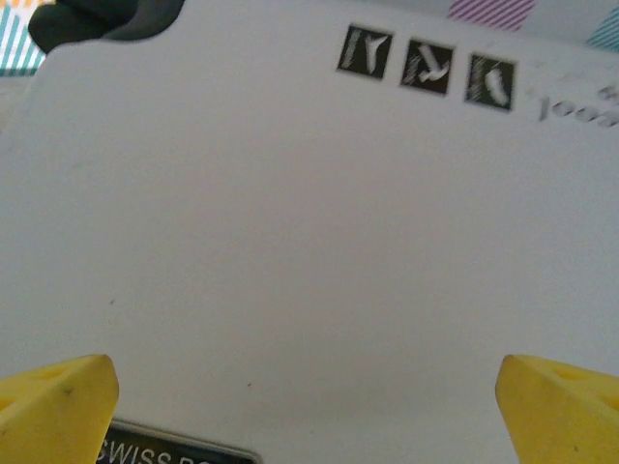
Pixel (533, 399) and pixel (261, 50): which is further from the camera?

pixel (261, 50)

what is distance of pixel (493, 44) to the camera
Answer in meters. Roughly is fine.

0.41

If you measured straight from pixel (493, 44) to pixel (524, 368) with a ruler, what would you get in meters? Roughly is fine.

0.44

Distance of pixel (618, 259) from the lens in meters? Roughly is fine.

0.34

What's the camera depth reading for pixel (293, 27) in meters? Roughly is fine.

0.41

